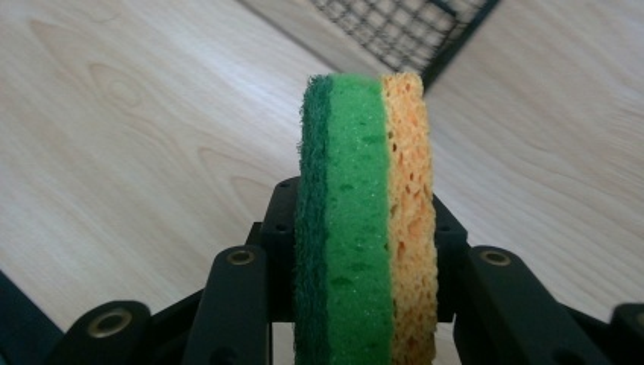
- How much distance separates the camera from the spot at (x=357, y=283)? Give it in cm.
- Around 6.3 cm.
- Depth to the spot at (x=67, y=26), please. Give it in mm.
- Around 224 mm.
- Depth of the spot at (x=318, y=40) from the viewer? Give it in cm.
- Around 21.3 cm.
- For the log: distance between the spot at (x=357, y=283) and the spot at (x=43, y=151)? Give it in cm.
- Around 24.5 cm.
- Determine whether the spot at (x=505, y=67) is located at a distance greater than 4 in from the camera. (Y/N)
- Y.
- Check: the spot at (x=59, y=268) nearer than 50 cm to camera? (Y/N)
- Y.
